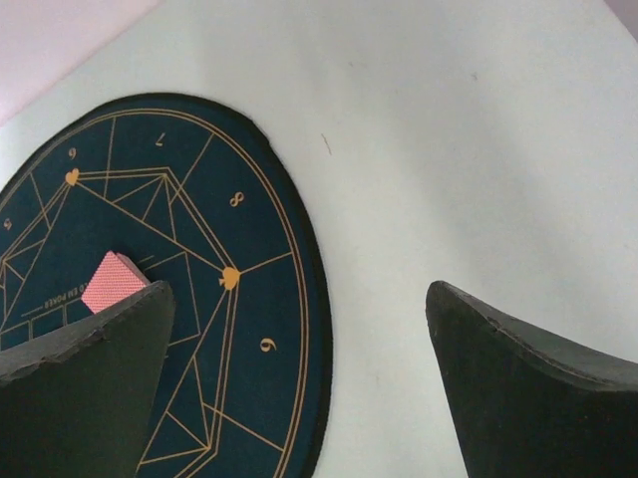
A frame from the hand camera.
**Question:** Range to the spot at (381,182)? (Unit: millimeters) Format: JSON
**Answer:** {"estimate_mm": 378}

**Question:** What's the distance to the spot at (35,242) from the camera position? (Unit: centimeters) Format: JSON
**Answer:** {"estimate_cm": 54.6}

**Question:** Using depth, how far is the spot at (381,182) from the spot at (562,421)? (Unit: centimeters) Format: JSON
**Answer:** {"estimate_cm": 31.5}

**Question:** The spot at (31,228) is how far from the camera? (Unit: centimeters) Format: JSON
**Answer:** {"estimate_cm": 55.6}

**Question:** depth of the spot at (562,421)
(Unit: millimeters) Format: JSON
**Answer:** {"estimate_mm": 73}

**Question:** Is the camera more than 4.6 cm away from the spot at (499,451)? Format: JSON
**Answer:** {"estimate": true}

